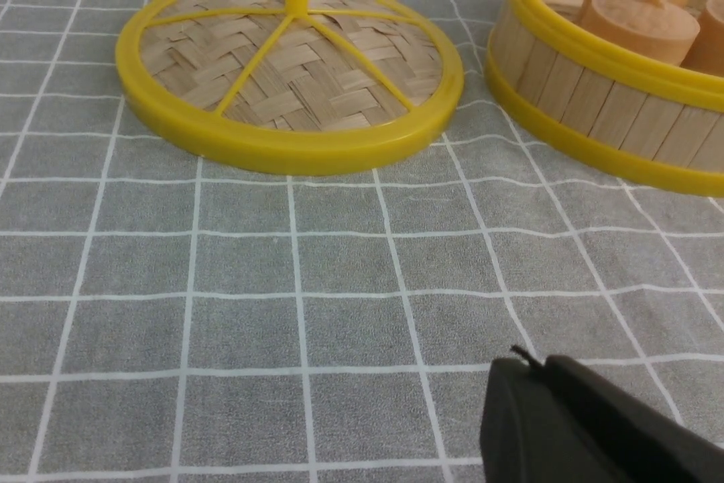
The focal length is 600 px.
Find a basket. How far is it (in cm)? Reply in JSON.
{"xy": [624, 109], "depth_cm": 31.3}
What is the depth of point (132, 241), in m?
0.269
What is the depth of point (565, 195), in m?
0.318
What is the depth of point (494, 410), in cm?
11.1
